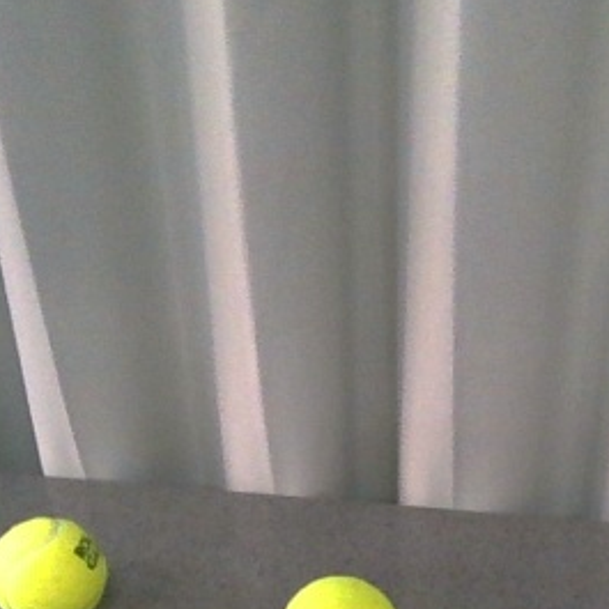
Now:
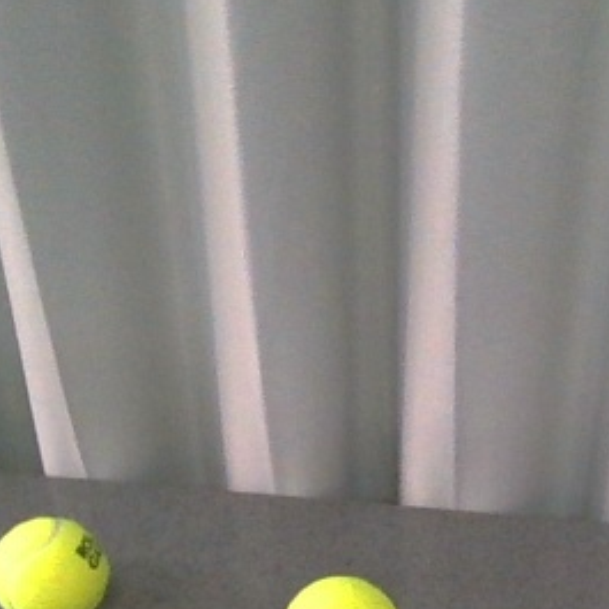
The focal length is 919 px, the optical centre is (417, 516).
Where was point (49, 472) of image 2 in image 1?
[47, 472]
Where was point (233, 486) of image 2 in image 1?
[231, 486]
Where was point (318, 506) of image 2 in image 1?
[316, 506]
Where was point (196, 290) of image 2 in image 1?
[194, 290]
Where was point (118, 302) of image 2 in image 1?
[116, 302]
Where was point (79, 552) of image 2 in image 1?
[77, 553]
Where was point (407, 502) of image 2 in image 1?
[406, 501]
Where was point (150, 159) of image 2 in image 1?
[148, 159]
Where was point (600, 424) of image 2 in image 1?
[599, 423]
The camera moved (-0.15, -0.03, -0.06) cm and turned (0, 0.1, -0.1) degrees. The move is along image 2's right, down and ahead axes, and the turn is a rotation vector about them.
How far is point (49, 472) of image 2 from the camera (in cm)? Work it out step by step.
Same point in image 1: (47, 472)
Lens distortion: small
Corrected for the turn = (47, 472) rotated by (0, -0.1, 0.1) degrees = (45, 471)
Shift in x = 45 - 49 = -4 px, too small to triangulate
Depth by eye ≈ 75.5 cm
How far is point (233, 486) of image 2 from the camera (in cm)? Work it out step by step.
Same point in image 1: (231, 486)
Lens distortion: small
Corrected for the turn = (231, 486) rotated by (0, -0.1, 0.1) degrees = (229, 486)
Shift in x = 229 - 233 = -4 px, too small to triangulate
Depth by eye ≈ 75.5 cm
